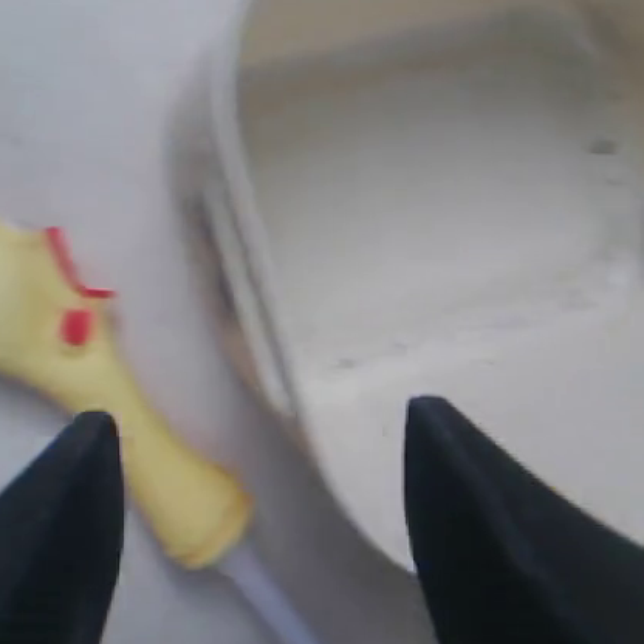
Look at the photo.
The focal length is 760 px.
> For the white tube at (259,589) to end up at the cream-white bin at (445,212), does it shift right or left?
Right.
> To reach the cream-white bin at (445,212) in this image, which way should the white tube at (259,589) go vertically?
Up.
